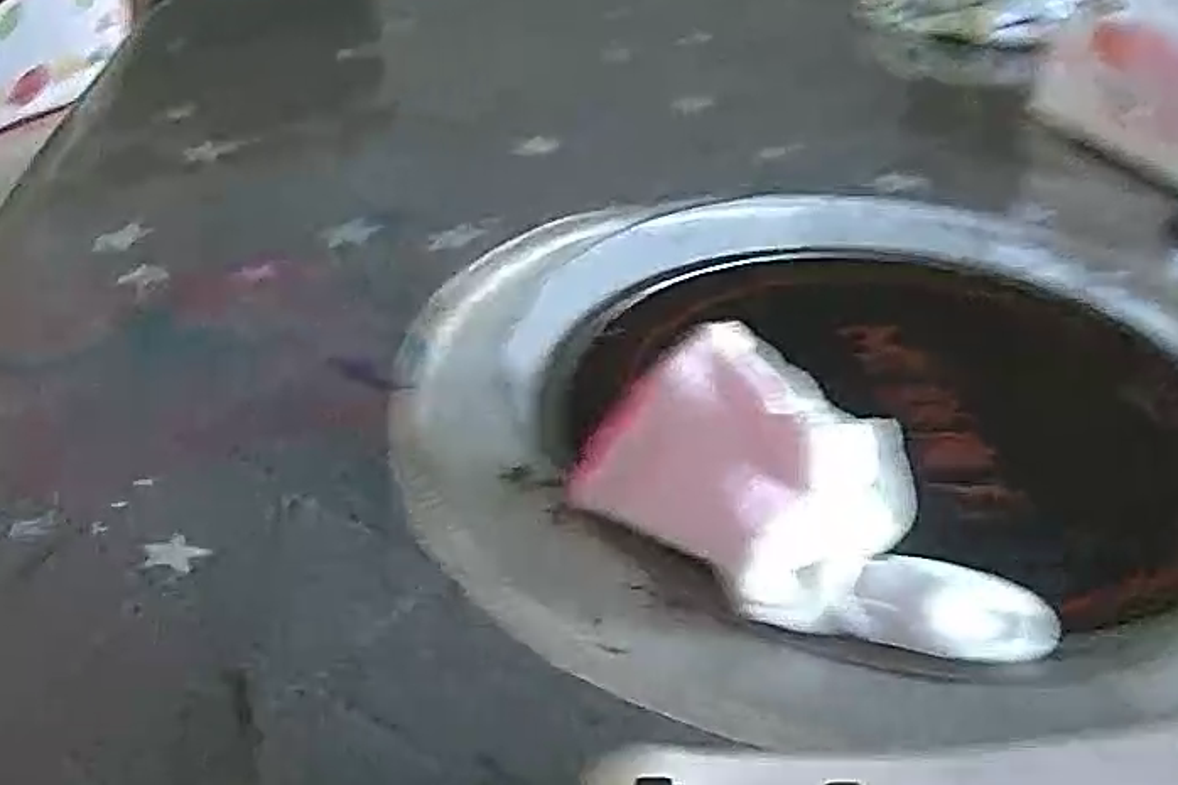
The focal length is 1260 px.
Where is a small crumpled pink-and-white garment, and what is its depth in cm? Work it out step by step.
Position in the image: (792, 483)
Opposite edges: (626, 395), (1032, 659)
Apparent size = √((1032 − 626)² + (659 − 395)²) = 484 px
Physical size ≈ 12.1 cm
Depth = focal length × physical size / apparent size = 1260 × 12.1 / 484 = 31.5 cm
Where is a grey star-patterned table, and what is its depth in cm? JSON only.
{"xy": [151, 500], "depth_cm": 31.6}
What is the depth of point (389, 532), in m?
0.315
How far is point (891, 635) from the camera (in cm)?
29.7
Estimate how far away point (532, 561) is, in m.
0.312
